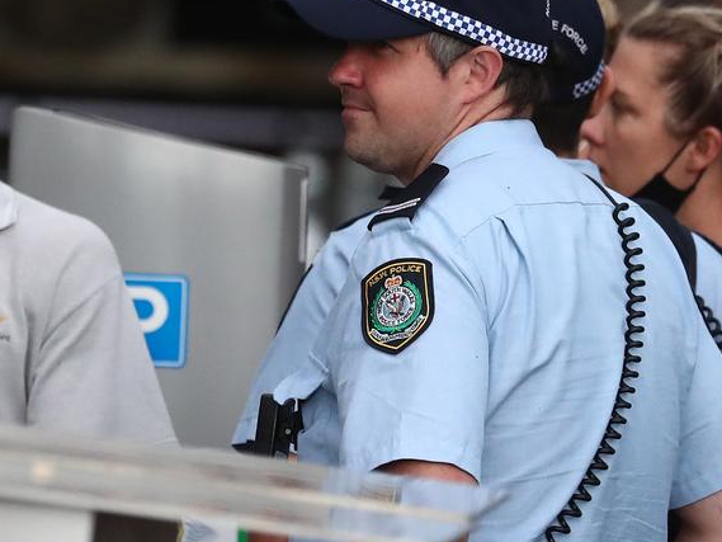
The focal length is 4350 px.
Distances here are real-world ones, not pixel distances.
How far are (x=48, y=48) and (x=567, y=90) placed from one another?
79.3 feet

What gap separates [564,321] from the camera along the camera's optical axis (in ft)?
19.8

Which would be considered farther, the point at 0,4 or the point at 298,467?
the point at 0,4

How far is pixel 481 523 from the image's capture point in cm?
607

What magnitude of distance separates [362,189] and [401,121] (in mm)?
19774

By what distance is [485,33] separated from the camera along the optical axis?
6413 mm

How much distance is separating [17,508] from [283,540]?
2799 millimetres

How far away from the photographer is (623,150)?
332 inches

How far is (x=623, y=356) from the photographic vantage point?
6168 mm

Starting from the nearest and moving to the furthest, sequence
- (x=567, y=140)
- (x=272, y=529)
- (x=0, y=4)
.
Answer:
(x=272, y=529) < (x=567, y=140) < (x=0, y=4)

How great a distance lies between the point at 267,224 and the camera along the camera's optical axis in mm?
8877

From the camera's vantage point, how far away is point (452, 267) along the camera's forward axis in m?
5.95

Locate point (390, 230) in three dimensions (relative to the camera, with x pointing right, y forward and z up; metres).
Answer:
(0.04, 6.06, 0.06)

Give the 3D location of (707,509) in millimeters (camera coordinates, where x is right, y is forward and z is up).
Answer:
(533, 6696, -367)

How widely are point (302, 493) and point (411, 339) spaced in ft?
4.36

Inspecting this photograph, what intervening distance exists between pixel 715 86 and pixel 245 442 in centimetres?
197

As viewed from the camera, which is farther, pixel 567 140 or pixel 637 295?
pixel 567 140

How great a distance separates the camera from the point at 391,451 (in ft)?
18.9

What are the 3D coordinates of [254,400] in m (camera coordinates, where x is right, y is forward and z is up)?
(-0.16, 6.60, -0.20)

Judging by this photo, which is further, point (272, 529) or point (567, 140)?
point (567, 140)

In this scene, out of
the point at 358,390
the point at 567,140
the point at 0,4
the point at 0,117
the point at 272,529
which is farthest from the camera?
the point at 0,4

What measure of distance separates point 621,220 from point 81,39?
994 inches

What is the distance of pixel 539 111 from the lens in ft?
23.7
